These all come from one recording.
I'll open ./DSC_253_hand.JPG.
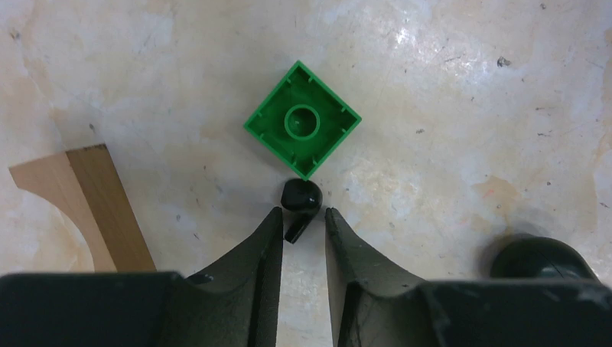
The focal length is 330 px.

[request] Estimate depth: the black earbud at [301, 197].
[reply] 145 millimeters
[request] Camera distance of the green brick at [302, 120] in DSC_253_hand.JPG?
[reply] 127 millimeters
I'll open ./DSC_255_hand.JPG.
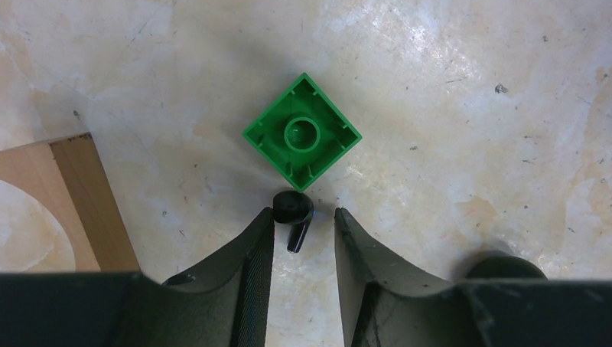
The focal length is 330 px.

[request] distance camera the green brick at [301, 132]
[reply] 127 millimeters
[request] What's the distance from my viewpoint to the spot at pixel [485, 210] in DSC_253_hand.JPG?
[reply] 153 millimeters
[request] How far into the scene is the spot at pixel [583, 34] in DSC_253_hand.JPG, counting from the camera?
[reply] 136 millimeters
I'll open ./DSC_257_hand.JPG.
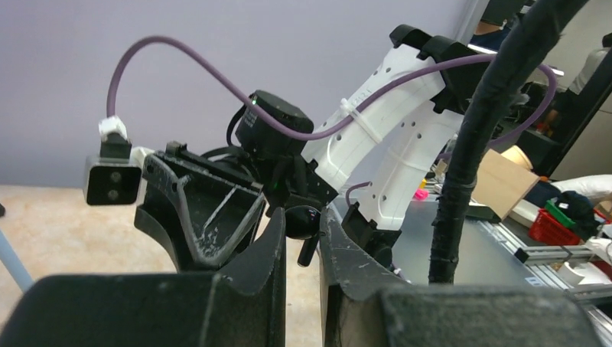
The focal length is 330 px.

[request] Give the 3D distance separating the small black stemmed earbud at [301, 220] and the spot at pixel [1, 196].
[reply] 662 millimeters
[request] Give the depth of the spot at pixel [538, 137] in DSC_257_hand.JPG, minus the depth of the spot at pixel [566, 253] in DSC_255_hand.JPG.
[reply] 3604 millimeters
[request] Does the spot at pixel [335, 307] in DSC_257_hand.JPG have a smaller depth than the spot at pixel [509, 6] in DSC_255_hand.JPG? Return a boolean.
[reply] true
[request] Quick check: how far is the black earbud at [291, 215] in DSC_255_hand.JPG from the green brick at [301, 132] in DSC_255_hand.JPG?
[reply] 39 millimeters
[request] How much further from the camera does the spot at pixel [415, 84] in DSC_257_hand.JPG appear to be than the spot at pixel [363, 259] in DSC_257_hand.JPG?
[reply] 282 millimeters
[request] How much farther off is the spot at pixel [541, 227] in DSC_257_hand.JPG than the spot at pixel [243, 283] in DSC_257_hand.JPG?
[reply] 2545 millimeters
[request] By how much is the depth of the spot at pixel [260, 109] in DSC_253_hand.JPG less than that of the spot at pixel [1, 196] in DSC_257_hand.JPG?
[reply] 433 millimeters
